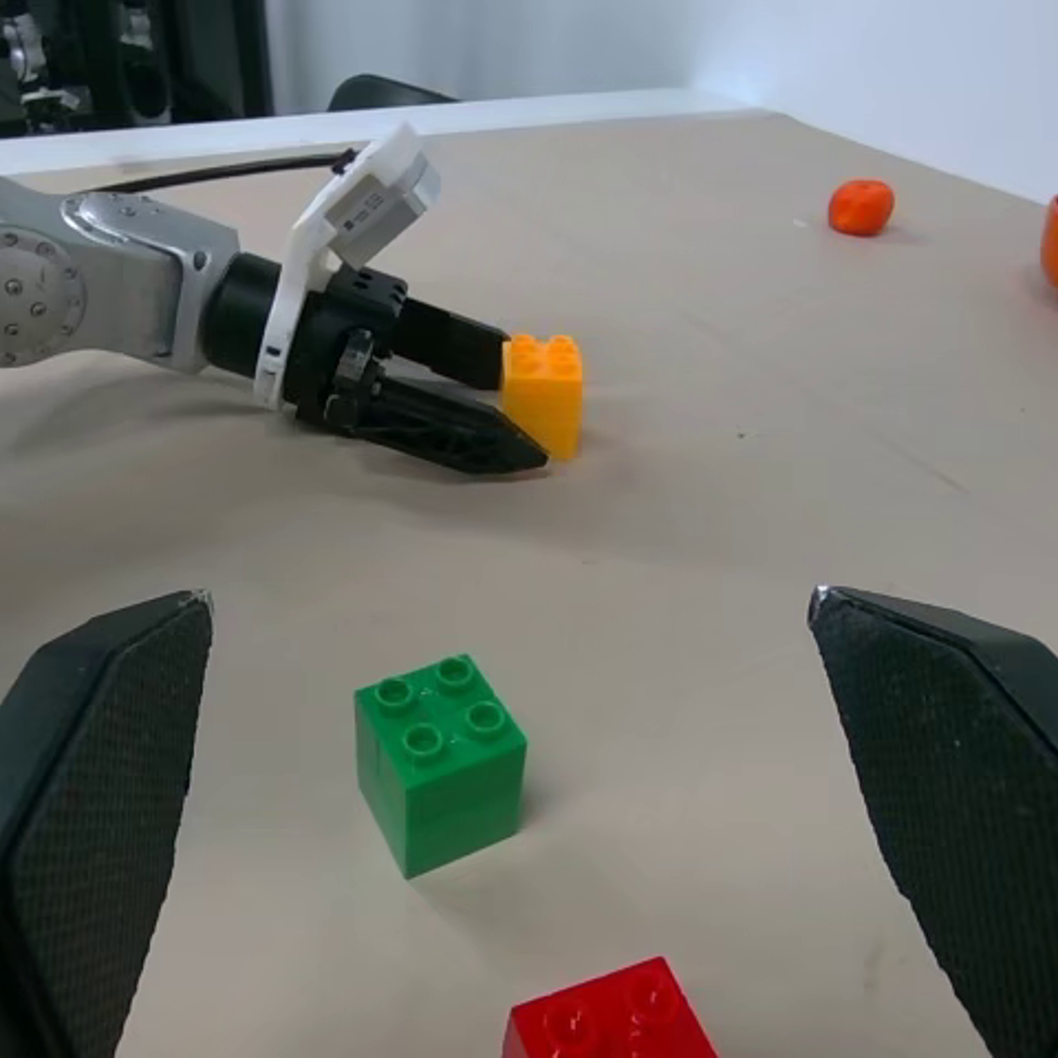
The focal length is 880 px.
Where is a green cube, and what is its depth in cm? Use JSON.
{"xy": [444, 748], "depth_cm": 19.1}
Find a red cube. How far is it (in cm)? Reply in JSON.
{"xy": [633, 1012], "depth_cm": 14.9}
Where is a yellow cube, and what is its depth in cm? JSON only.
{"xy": [541, 391], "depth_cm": 33.3}
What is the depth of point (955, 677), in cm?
7.5
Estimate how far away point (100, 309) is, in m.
0.32
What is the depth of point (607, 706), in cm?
25.0
